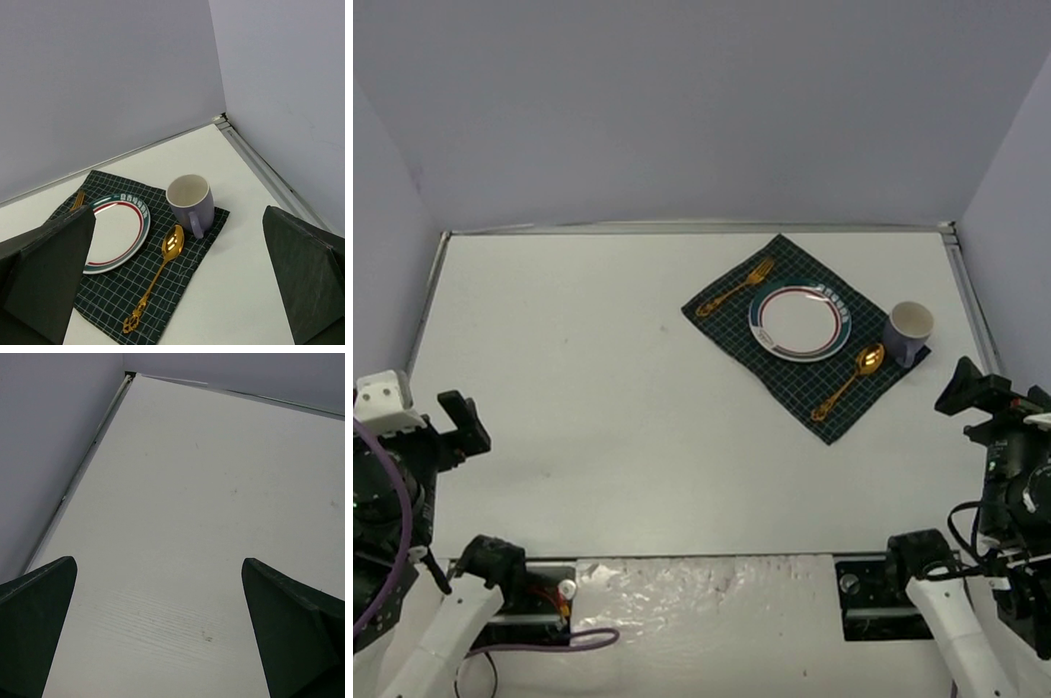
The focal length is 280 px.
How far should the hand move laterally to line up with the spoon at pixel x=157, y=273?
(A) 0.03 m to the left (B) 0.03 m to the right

(A) 0.03 m to the left

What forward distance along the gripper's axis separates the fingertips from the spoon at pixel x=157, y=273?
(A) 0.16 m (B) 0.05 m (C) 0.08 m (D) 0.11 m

(D) 0.11 m

